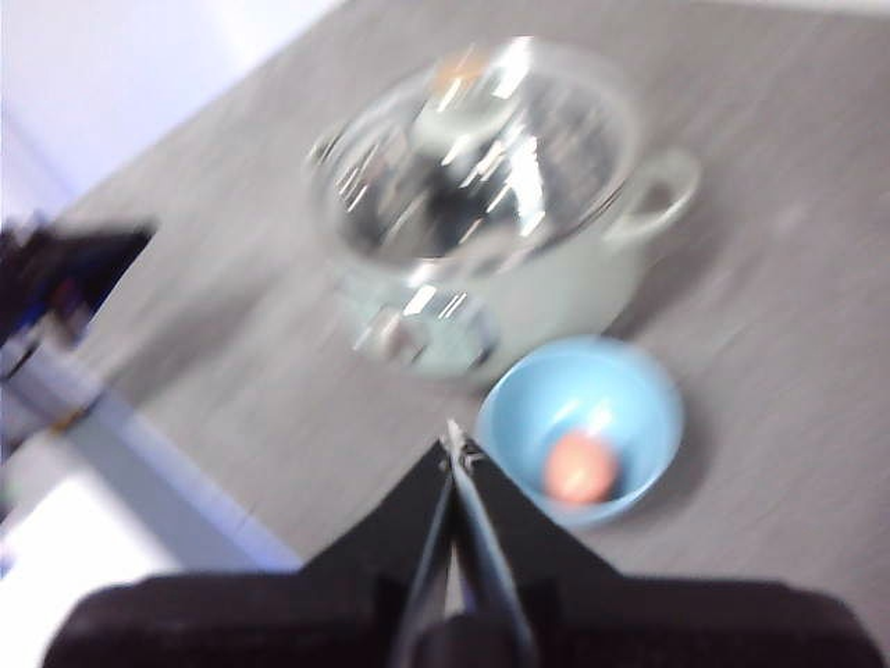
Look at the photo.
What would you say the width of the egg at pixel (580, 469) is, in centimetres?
Approximately 4.4 centimetres.
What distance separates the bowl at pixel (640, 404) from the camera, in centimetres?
Around 42.0 centimetres.
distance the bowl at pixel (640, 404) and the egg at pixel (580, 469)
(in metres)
roughly 0.065 metres
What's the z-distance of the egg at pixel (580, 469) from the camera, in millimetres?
Looks like 393 millimetres.
